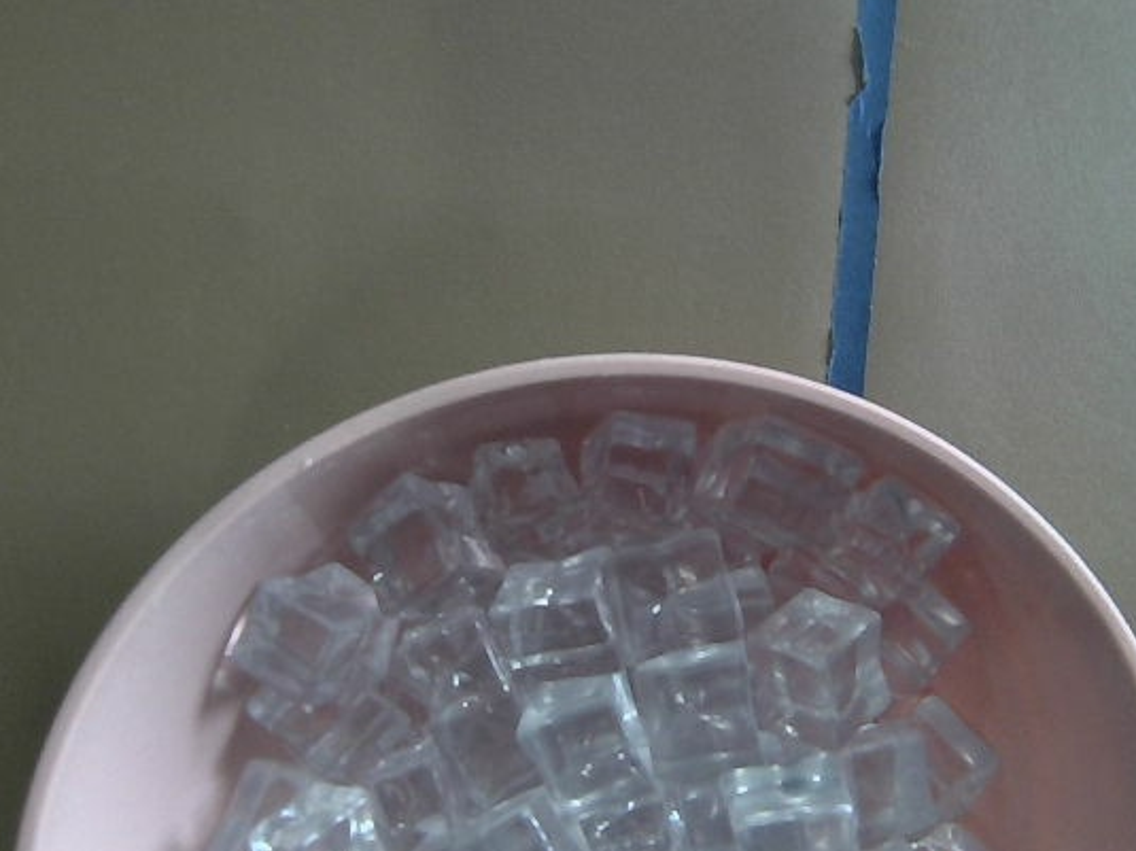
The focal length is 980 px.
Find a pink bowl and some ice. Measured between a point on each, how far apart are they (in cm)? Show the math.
Pink bowl: pixel (1092, 815), depth ≈ 19.4 cm
Ice: pixel (812, 652), depth ≈ 20.4 cm
Gap in the image plane ≈ 6.2 cm
Depth gap = 20.4 − 19.4 = 1.0 cm
Total distance = √(gap in the image plane² + depth gap²) = √(6.2² + 1.0²) = 6.3 cm
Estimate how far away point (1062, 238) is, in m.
0.263
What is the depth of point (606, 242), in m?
0.255
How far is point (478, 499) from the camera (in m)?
0.210
